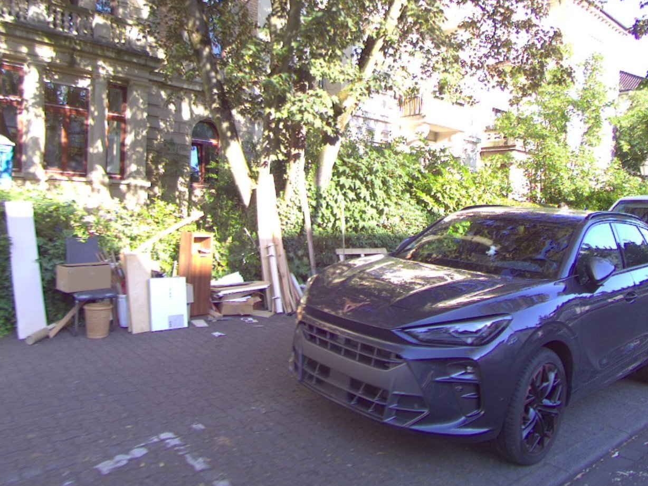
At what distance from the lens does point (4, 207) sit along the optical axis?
5.66 metres

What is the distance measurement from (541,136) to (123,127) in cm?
1340

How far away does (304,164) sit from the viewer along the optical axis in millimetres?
7877

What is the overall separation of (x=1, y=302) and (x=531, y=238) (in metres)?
5.86

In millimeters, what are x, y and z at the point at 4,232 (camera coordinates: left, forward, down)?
(3571, 5678, -110)

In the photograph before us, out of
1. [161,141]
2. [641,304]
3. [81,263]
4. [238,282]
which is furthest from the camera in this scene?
[161,141]

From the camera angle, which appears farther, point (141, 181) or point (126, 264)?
point (141, 181)

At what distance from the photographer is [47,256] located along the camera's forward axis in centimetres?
579

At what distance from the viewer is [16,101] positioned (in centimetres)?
1103

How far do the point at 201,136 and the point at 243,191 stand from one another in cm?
1144

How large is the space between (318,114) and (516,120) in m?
17.4

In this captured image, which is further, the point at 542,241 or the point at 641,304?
the point at 542,241

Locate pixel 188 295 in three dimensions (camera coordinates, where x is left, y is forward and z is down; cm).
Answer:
(165, 632, 62)

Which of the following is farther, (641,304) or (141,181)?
(141,181)

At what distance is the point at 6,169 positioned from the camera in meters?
9.04

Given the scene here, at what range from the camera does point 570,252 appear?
3.87 m

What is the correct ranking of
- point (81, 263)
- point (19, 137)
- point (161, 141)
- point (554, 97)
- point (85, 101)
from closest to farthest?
point (81, 263)
point (19, 137)
point (85, 101)
point (161, 141)
point (554, 97)

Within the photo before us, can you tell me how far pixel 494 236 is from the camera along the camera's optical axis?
4585 mm

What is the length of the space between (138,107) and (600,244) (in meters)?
11.0

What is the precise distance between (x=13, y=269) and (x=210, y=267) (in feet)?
9.16

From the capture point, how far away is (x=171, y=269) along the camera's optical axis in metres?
6.91

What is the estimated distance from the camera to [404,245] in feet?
15.8

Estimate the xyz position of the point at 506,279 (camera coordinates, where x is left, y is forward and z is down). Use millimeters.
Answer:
(-1204, 3537, 230)
